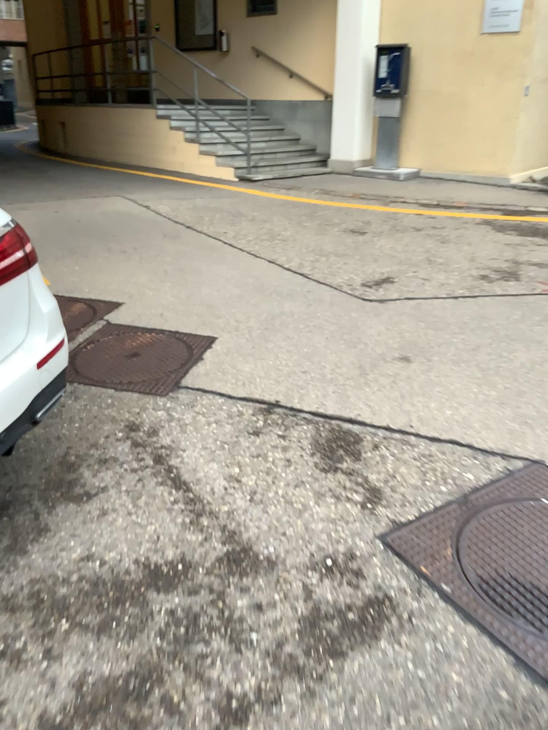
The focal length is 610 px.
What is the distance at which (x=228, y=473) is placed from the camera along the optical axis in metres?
2.33

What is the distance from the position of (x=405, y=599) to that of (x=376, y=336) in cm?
197

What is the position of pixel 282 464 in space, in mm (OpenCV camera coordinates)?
(38, 423, 2389)

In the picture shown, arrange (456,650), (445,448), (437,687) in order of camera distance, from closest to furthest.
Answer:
1. (437,687)
2. (456,650)
3. (445,448)

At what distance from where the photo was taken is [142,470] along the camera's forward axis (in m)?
2.34

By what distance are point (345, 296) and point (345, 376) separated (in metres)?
1.24

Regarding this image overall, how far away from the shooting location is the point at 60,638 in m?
1.63

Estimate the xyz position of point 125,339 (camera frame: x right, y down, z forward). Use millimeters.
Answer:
(-826, -99, 3416)

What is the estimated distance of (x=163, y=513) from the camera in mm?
2109

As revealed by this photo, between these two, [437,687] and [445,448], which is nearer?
[437,687]

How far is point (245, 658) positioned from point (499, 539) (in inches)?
37.3

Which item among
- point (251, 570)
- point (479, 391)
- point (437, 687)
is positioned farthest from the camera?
point (479, 391)

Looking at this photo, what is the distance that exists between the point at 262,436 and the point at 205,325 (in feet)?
4.09

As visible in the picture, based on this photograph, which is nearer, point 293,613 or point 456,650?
point 456,650

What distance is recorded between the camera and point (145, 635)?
1644mm

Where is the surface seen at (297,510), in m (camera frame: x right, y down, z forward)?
(0.08, 0.54, 2.13)

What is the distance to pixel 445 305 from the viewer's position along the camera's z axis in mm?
4066

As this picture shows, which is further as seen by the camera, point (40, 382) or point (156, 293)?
point (156, 293)

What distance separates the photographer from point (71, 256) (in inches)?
187

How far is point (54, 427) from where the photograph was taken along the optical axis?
2598 millimetres

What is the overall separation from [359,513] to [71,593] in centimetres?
97

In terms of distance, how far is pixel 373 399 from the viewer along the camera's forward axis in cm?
285

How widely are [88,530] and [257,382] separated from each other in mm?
1189
